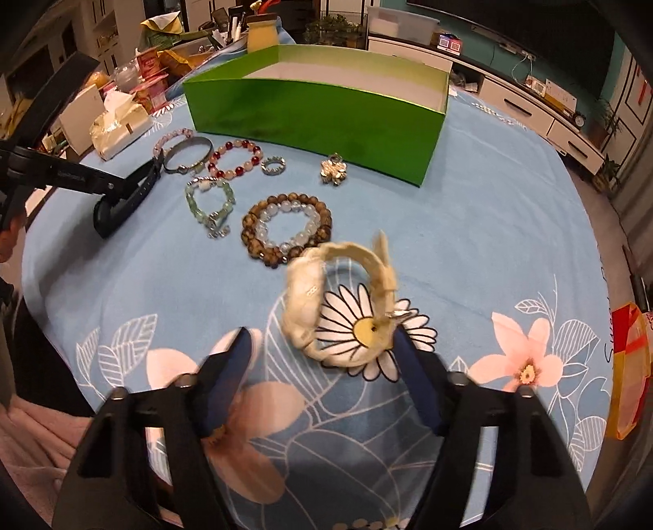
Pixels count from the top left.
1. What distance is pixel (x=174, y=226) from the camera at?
0.176 m.
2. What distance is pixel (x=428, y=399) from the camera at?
0.070 m.
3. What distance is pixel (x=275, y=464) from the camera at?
0.098 m.
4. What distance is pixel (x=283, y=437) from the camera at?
0.106 m.
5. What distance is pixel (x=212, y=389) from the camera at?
0.070 m.
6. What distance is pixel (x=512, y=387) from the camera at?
0.115 m.
